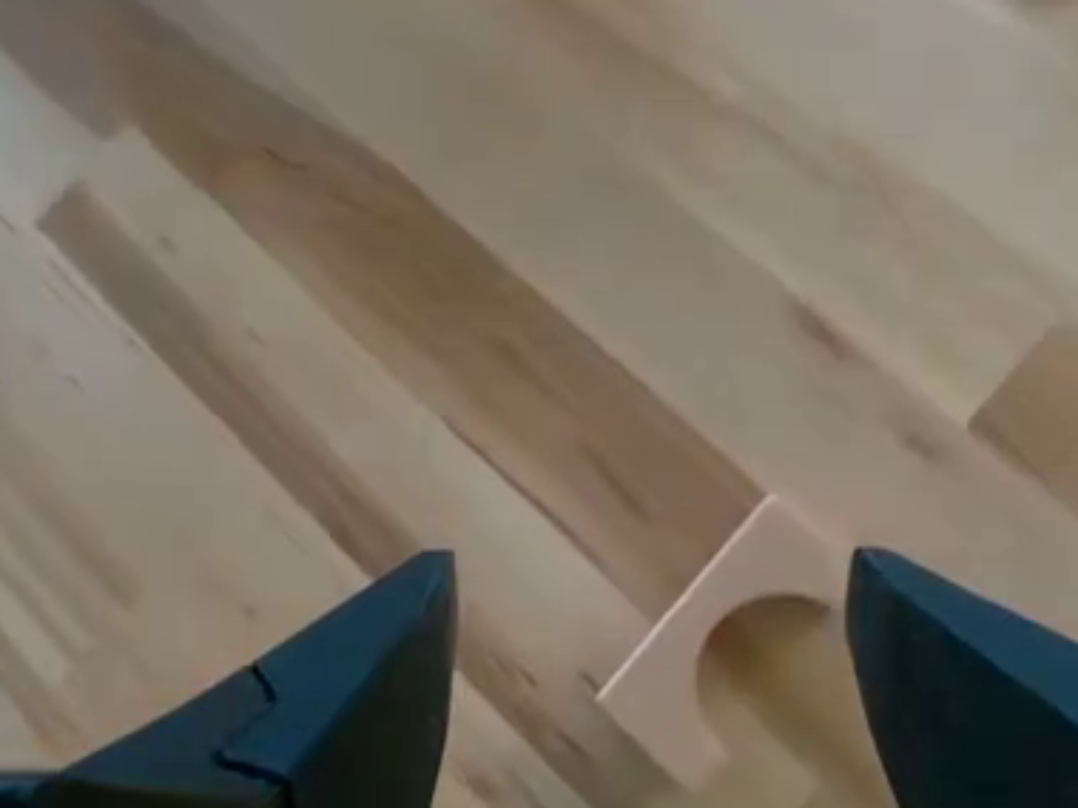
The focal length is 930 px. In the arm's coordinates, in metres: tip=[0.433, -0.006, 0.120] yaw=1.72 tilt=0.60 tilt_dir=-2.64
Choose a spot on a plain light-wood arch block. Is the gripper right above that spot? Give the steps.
Plain light-wood arch block: at (775, 559)
Where the gripper would land: (728, 601)
Offset right in the picture ≈ 0.011 m
Offset up in the picture ≈ 0.010 m
Picture right, in the arm's axes = (cos(yaw), sin(yaw)) = (cos(1.72), sin(1.72)) = (-0.149, 0.989)
Picture up, in the arm's axes = (-sin(yaw), cos(yaw)) = (-0.989, -0.149)
Move = offset right × picture right + offset up × picture up = 0.011 × (-0.149, 0.989) + 0.010 × (-0.989, -0.149) = (-0.012, 0.009) m
Target = tip + move = (0.433, -0.006) + (-0.012, 0.009) = (0.421, 0.003) m
Distance to move = √((-0.012)² + 0.009²) = 0.015 m
Lined up (within 0.02 m)? 0.015 < 0.02, so yes
